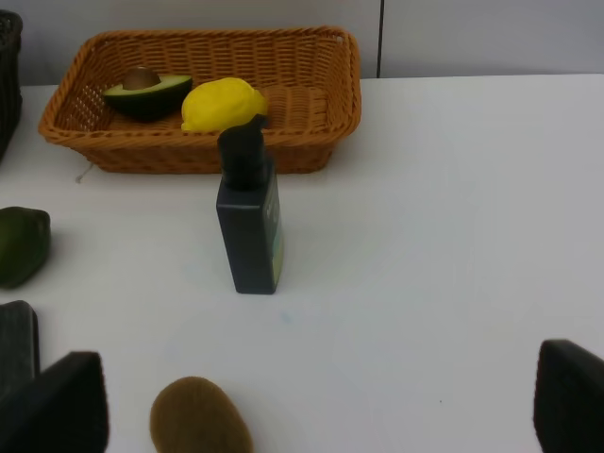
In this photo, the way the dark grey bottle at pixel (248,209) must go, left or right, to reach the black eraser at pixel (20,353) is left.
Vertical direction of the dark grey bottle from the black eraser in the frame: up
